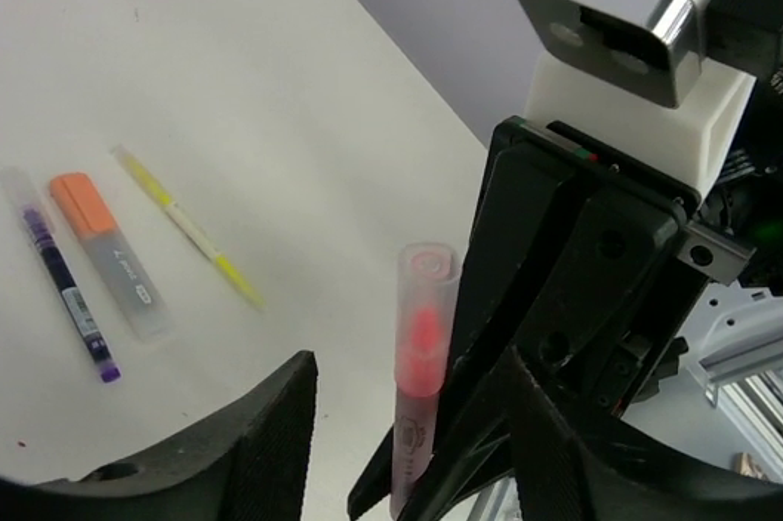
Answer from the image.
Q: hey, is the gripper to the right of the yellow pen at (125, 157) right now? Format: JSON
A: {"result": true}
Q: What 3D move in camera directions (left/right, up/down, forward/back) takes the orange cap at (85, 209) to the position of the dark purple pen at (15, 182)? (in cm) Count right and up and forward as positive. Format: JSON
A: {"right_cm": -4.0, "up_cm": 1.6, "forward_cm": -0.4}
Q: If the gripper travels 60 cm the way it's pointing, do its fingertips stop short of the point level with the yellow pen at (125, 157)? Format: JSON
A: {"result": false}
